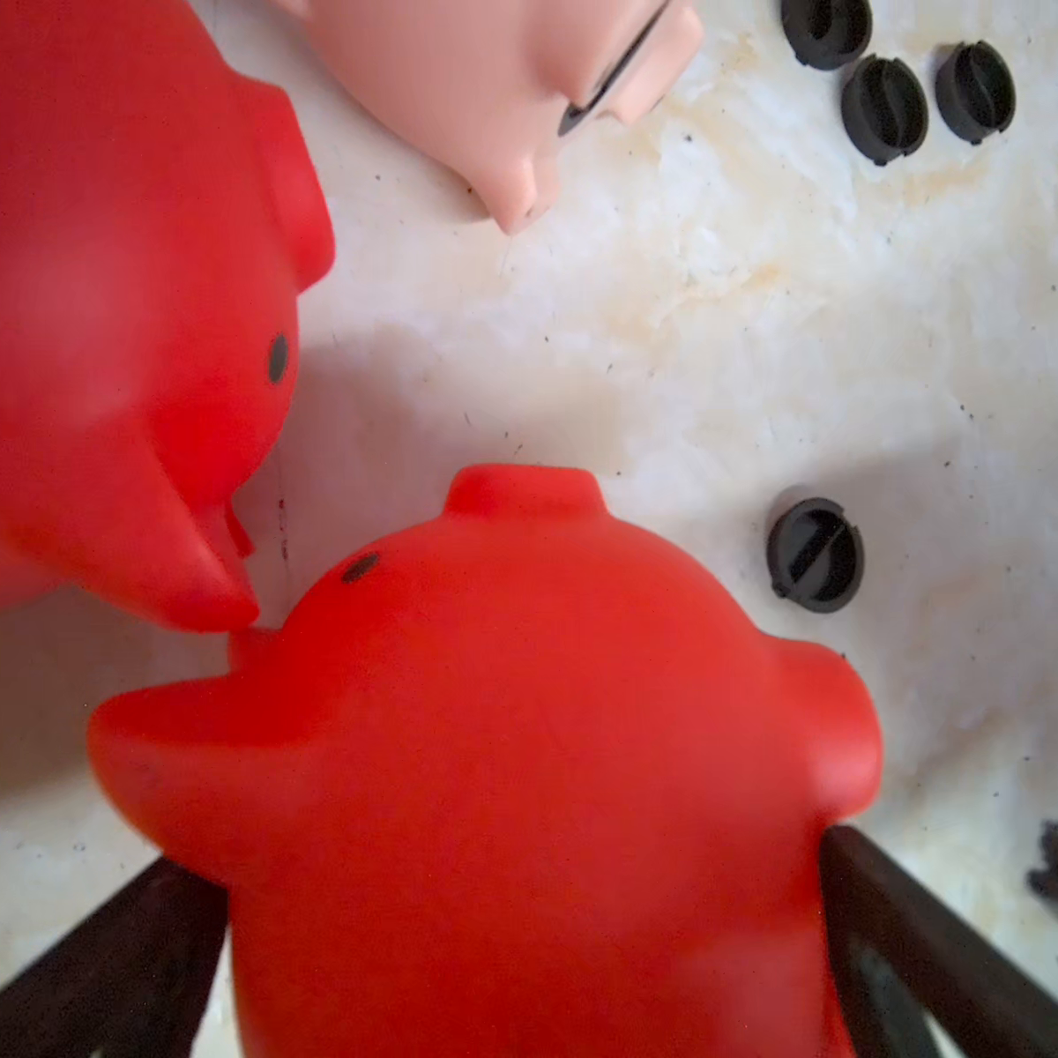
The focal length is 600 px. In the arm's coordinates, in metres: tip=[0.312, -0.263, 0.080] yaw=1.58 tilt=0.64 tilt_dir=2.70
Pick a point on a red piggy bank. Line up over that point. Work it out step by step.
Red piggy bank: at (505, 787)
Going straight down, the gripper lands at: (516, 860)
Offset right in the picture ≈ -0.008 m
Offset up in the picture ≈ 0.018 m
Picture right, in the arm's axes = (cos(yaw), sin(yaw)) = (cos(1.58), sin(1.58)) = (-0.009, 1.000)
Picture up, in the arm's axes = (-sin(yaw), cos(yaw)) = (-1.000, -0.009)
Move = offset right × picture right + offset up × picture up = -0.008 × (-0.009, 1.000) + 0.018 × (-1.000, -0.009) = (-0.018, -0.008) m
Goal = tip + move = (0.312, -0.263) + (-0.018, -0.008) = (0.294, -0.271) m
Length of the move = √((-0.018)² + (-0.008)²) = 0.01970 m
Lined up before the move (within 0.02 m)? 0.01970 < 0.02, so yes
